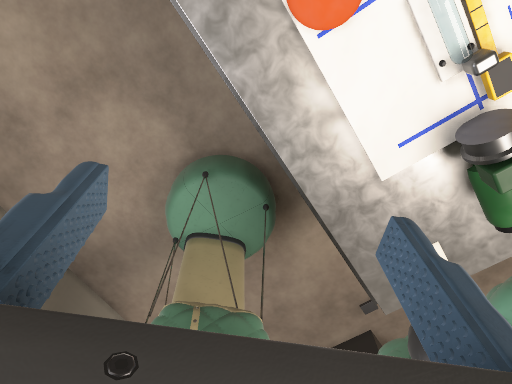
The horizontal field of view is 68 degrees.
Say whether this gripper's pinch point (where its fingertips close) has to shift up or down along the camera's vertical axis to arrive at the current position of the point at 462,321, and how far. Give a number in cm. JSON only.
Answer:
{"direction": "down", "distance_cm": 2.7}

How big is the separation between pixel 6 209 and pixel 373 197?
183.0 centimetres

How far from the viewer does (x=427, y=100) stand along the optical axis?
0.963 m

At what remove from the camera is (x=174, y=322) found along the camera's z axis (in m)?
0.980

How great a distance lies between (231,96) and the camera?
1.733m

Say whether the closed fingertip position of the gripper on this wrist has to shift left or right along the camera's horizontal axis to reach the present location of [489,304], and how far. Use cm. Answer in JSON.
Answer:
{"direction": "right", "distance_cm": 7.0}

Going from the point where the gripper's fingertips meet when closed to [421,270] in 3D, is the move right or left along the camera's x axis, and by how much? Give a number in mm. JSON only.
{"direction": "right", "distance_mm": 56}

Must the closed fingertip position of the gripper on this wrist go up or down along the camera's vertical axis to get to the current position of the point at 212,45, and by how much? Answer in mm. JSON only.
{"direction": "up", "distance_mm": 355}

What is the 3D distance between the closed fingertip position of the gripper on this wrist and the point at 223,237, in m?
1.653

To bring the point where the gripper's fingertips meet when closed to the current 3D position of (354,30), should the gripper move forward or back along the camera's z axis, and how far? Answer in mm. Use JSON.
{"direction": "forward", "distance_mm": 734}

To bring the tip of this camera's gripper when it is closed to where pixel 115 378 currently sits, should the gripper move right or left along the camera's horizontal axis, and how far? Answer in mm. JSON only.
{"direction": "left", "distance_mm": 17}

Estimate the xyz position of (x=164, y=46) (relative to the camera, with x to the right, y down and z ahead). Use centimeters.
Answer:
(-39.0, -62.0, 163.2)

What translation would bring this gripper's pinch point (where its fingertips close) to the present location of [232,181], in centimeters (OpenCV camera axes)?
(-10.1, -5.4, 153.1)

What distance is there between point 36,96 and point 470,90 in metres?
1.703

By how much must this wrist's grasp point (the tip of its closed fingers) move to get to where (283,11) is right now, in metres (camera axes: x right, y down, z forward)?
(0.065, -0.421, 0.724)

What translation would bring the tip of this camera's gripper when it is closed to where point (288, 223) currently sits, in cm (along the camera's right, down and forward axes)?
(17.5, 15.9, 188.5)

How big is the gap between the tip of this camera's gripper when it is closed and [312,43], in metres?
0.835

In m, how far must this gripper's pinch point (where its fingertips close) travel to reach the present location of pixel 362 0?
0.865

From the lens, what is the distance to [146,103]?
1.737m

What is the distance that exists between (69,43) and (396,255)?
71.52 inches
